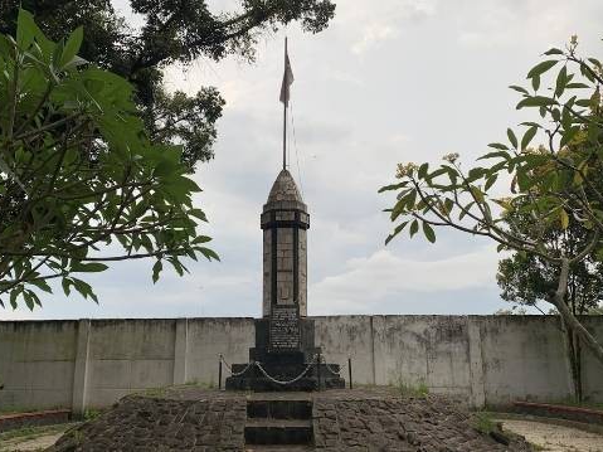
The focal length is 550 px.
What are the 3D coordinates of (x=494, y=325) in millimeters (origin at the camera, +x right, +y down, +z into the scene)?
(5968, 3086, 17181)

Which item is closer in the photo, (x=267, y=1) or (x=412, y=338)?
(x=267, y=1)

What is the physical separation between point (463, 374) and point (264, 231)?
8.00 meters

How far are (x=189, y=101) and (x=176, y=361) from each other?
7786 millimetres

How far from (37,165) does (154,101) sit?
38.3ft

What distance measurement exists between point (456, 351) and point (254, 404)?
9192 mm

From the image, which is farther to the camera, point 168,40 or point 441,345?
point 441,345

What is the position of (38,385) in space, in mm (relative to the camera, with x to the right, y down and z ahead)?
(-8024, 4875, 16477)

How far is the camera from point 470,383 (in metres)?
16.6

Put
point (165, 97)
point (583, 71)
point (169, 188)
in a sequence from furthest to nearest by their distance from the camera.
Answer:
point (165, 97)
point (583, 71)
point (169, 188)

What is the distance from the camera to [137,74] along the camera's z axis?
43.4 feet

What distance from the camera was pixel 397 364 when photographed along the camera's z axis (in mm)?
16653

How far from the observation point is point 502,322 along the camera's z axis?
17.2 meters

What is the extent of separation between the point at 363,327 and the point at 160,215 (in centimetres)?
1391

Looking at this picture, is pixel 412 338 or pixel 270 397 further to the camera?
pixel 412 338

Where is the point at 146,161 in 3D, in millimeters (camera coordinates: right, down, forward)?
(-807, -334, 2829)

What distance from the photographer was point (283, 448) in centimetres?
838

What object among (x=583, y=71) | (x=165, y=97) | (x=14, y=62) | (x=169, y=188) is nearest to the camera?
(x=14, y=62)

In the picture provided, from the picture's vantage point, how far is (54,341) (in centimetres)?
1692

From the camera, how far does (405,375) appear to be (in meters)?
16.6

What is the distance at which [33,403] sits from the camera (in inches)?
642

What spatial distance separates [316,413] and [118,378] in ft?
31.9

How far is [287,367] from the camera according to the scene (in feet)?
39.2
